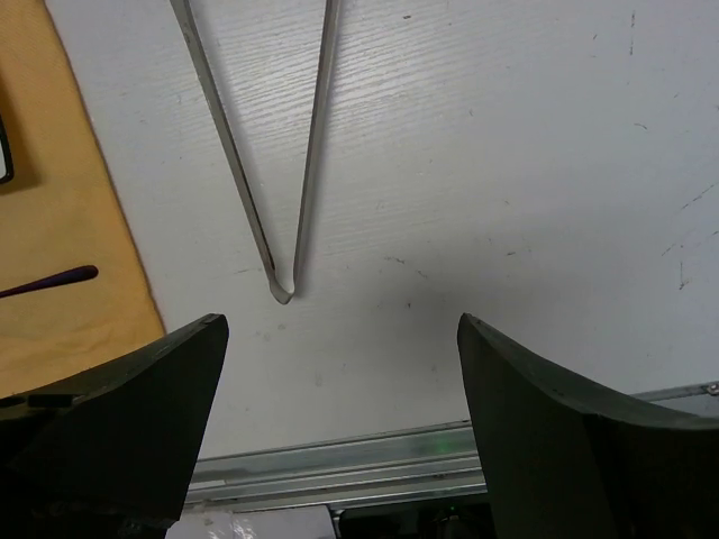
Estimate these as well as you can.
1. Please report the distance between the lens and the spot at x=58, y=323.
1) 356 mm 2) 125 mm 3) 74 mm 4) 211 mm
1
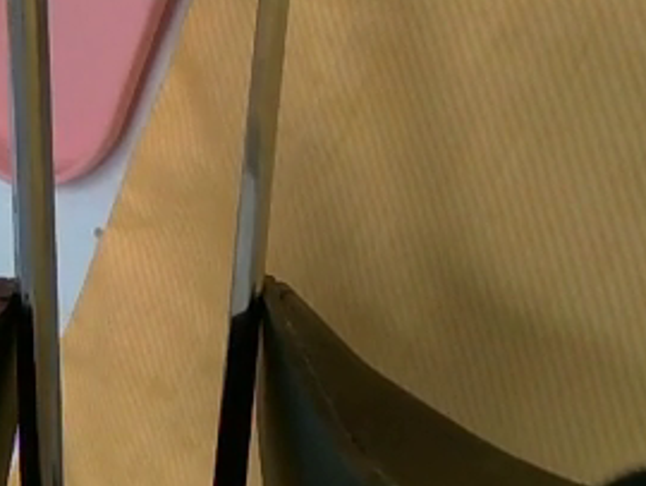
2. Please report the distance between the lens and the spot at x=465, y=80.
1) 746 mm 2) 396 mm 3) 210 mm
3
